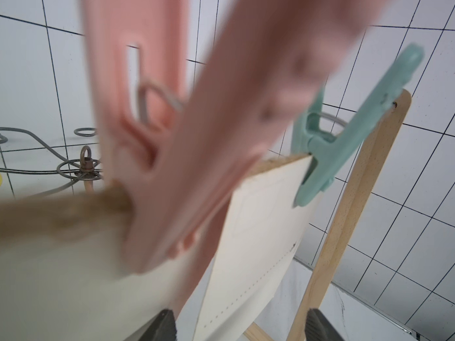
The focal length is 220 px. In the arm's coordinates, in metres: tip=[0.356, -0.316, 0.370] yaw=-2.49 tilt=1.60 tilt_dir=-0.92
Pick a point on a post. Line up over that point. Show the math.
Post: pixel (352, 218)
Going straight down, the gripper lands: below the image
Offset right in the image ≈ 0.150 m
Offset up in the image ≈ 0.164 m
Image right, in the arm's axes = (cos(yaw), sin(yaw)) = (cos(-2.49), sin(-2.49)) = (-0.795, -0.606)
Image up, in the arm's axes = (-sin(yaw), cos(yaw)) = (0.606, -0.795)
Move = offset right · image right + offset up · image up = 0.150 · (-0.795, -0.606) + 0.164 · (0.606, -0.795) = (-0.020, -0.221) m
Goal = tip + move = (0.356, -0.316) + (-0.020, -0.221) = (0.336, -0.537) m
Distance to move = √((-0.020)² + (-0.221)²) = 0.222 m
Already lined up (within 0.02 m)? 0.222 ≥ 0.02, so no
